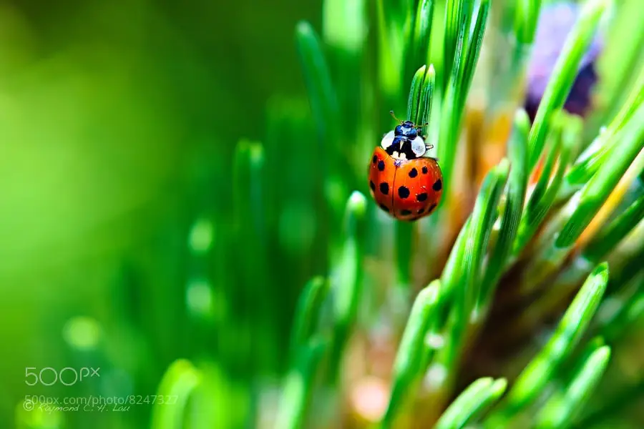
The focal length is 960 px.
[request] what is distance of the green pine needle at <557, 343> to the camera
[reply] 2.3 inches.
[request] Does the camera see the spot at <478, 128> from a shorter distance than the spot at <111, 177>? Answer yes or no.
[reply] Yes.
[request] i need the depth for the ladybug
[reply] 2.7 inches.
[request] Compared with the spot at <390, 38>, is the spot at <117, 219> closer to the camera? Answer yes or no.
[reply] No.
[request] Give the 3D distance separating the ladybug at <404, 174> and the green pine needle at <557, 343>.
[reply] 0.7 inches.
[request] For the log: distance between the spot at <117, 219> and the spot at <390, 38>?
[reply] 1.8 inches.
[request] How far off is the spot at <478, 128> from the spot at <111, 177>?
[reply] 1.8 inches.
